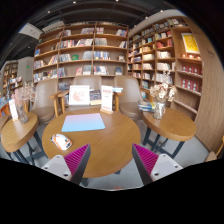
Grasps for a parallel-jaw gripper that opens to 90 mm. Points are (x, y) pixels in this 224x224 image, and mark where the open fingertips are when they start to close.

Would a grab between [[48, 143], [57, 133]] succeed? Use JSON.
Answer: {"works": false, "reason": "off_balance"}

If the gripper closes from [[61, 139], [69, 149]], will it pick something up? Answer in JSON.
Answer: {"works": false, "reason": "finger_hits_object"}

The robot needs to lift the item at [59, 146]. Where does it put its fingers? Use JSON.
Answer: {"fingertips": [[54, 145], [70, 138]]}

